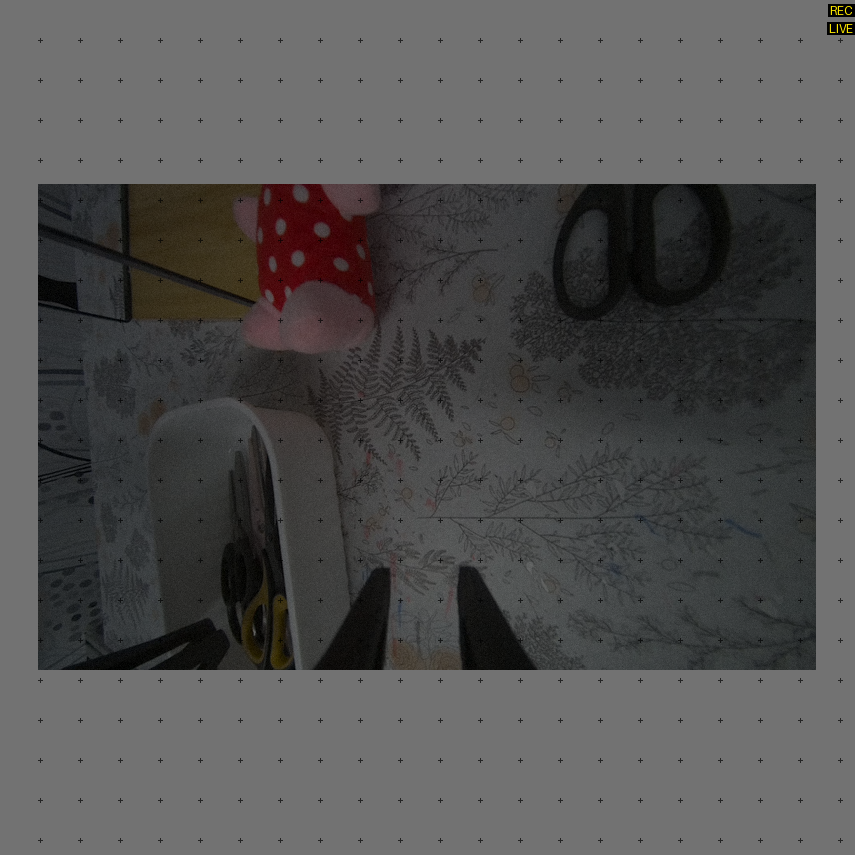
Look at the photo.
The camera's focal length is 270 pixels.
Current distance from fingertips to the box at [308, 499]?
125 mm.
